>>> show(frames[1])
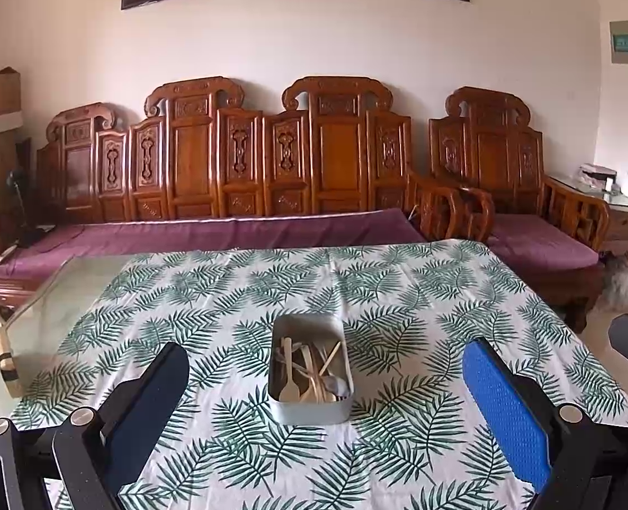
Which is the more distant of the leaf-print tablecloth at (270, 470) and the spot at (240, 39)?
The spot at (240, 39).
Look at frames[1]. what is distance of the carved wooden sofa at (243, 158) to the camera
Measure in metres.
~1.54 m.
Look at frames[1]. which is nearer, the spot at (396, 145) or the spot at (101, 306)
The spot at (101, 306).
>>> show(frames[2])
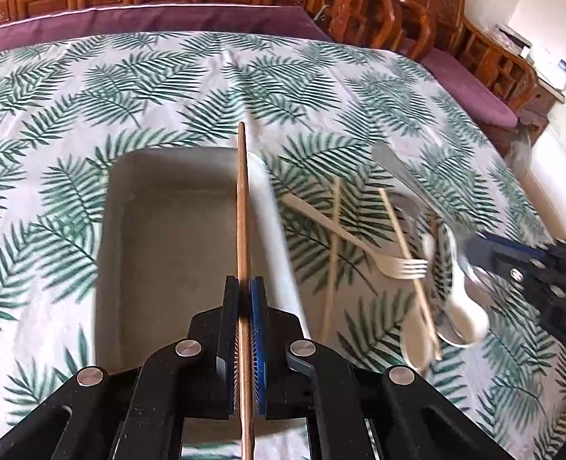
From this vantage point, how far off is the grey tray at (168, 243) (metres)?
~0.24 m.
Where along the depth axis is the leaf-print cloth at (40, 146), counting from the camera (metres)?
~0.26 m.
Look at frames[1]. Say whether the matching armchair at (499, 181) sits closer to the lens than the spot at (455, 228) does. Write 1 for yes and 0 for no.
0
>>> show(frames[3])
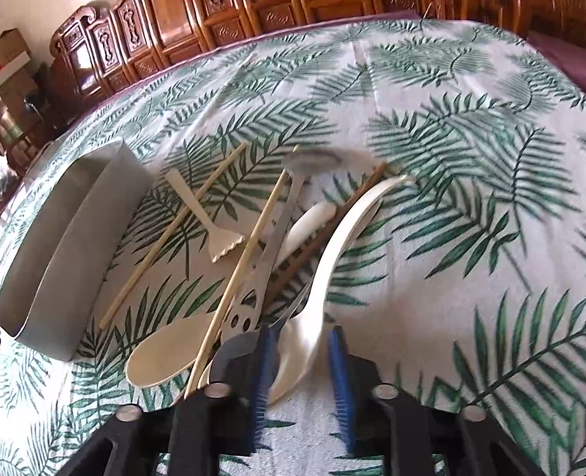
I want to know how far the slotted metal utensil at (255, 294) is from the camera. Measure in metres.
~0.15 m.
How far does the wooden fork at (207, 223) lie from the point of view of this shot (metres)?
~0.20 m.
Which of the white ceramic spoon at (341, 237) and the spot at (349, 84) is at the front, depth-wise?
The white ceramic spoon at (341, 237).
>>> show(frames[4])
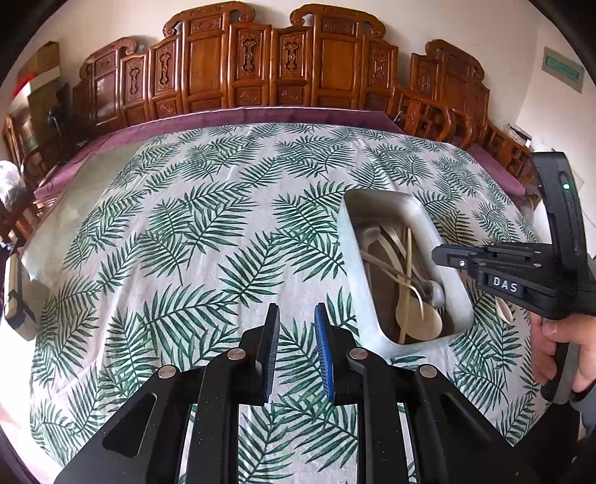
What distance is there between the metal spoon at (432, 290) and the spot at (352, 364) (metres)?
~0.21 m.
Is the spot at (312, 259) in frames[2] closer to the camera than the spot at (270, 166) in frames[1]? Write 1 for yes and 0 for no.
1
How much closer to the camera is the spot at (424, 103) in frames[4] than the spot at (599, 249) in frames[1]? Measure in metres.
0.42 m.
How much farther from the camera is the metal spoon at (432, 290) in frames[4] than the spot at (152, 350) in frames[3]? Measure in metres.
0.10 m.
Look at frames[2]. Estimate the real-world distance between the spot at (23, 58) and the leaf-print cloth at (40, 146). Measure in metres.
~0.29 m.
